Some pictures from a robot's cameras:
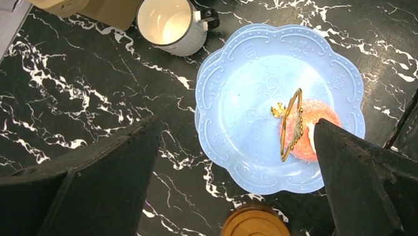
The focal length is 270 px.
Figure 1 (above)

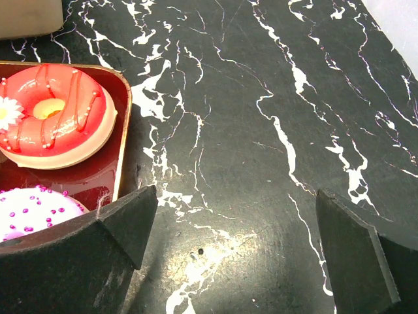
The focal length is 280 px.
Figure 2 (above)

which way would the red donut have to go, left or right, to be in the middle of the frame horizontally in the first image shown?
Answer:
left
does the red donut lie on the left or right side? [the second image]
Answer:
left
